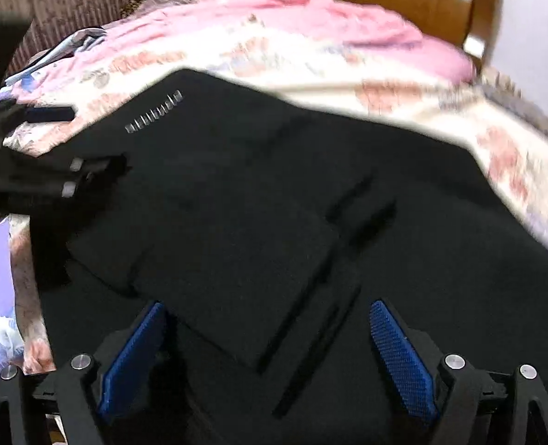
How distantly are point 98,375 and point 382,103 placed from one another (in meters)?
0.335

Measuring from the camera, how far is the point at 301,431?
0.313ft

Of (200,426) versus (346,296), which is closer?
(200,426)

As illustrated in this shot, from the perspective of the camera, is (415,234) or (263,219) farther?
(415,234)

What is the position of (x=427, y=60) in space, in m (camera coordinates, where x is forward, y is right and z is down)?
(0.827, 0.580, -0.611)

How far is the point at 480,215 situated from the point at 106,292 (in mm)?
231

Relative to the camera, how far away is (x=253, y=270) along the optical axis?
11.5 centimetres

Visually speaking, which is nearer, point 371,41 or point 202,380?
point 202,380

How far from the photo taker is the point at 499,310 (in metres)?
0.115

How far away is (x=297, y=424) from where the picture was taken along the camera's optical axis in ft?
0.319

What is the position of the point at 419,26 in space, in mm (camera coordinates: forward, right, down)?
(1126, 796, -1074)

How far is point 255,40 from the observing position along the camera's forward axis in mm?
503

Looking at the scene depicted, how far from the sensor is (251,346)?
9.8 cm

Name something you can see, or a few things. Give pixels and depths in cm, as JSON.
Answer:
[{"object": "pants", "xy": [267, 210], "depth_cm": 13.2}]

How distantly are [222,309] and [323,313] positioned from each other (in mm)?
42

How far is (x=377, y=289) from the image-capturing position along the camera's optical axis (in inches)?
5.39

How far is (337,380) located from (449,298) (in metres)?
0.074

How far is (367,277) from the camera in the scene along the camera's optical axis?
5.59 inches
